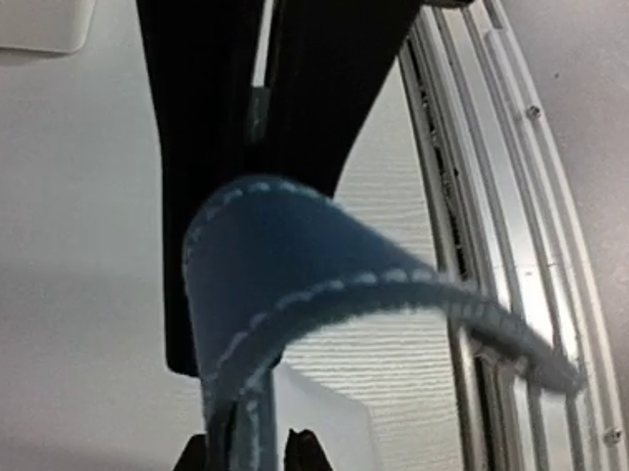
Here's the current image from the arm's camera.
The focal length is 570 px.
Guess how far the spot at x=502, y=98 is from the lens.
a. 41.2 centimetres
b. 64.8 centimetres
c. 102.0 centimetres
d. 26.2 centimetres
a
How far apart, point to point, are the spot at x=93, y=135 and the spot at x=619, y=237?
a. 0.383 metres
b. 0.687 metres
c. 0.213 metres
a
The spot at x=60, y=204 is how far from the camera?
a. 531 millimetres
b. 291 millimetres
b
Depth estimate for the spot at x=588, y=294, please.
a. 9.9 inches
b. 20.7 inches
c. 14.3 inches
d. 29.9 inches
c
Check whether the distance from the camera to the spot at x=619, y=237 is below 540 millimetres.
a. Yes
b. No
a
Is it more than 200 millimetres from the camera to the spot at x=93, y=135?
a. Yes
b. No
a
